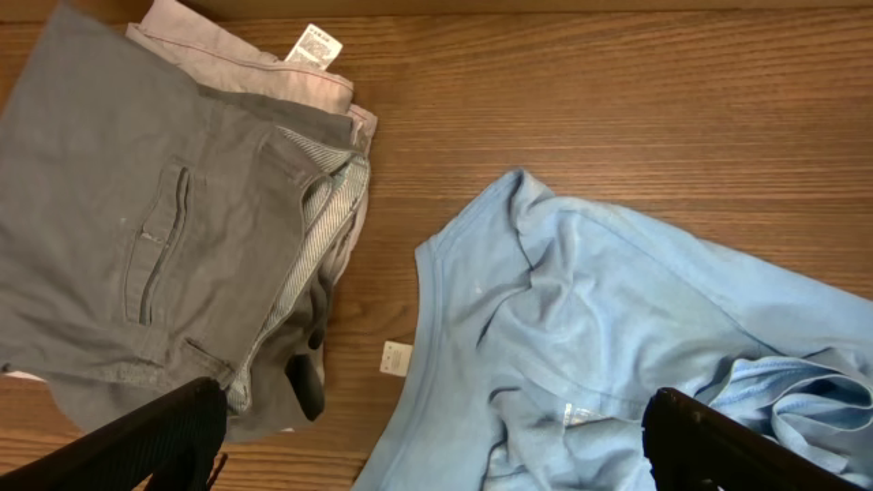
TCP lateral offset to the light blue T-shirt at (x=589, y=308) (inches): 4.8 to the right
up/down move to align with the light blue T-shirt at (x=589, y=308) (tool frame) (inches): 5.0 down
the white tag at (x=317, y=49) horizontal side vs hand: left
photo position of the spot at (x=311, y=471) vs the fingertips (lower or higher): lower
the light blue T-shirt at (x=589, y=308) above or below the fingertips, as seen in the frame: above
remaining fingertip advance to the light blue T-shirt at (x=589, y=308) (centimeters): 22.5
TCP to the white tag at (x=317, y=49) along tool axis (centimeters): 36.0
